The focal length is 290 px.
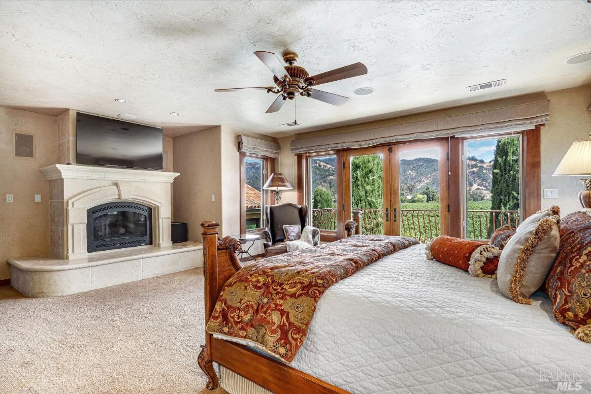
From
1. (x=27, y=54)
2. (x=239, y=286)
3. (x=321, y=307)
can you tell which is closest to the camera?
(x=321, y=307)

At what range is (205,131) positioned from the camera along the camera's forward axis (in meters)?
5.16

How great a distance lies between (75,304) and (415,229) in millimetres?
4610

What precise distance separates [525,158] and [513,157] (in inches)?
5.5

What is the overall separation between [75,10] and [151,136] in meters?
3.05

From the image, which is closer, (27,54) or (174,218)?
(27,54)

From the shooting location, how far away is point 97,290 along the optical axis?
363 cm

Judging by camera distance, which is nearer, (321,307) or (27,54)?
(321,307)

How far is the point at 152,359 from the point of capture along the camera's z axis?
6.79 ft

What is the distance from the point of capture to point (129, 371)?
1934mm

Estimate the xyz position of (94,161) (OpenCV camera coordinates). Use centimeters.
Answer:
(-286, -50, 410)

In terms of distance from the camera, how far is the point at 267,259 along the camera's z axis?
1.93 meters

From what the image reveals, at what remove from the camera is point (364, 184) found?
16.3 feet

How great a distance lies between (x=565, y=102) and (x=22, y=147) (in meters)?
7.00

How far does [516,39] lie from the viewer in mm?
2287

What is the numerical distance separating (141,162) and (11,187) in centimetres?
162

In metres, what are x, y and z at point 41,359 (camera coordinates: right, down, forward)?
(-1.84, 1.18, 2.09)

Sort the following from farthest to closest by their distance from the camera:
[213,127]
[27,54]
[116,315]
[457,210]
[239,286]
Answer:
1. [213,127]
2. [457,210]
3. [116,315]
4. [27,54]
5. [239,286]

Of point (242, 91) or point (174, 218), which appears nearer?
point (242, 91)

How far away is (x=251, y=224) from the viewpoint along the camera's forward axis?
5711mm

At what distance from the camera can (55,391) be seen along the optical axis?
1736 millimetres

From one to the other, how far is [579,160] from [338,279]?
2075 millimetres

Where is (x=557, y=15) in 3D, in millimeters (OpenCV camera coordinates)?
(1803, -1250, 1983)
